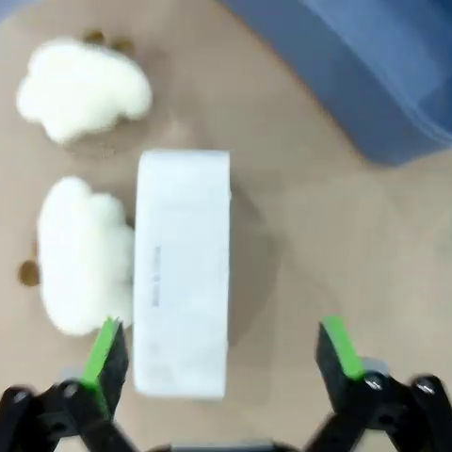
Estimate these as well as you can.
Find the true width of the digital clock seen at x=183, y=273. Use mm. I'd say 48mm.
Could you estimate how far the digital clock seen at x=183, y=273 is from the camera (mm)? It's about 166mm away.
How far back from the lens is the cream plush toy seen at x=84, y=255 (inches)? About 7.8in from the camera.
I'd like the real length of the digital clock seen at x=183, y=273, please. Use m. My estimate is 0.128m.
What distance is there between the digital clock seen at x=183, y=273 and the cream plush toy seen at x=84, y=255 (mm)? Roughly 71mm.
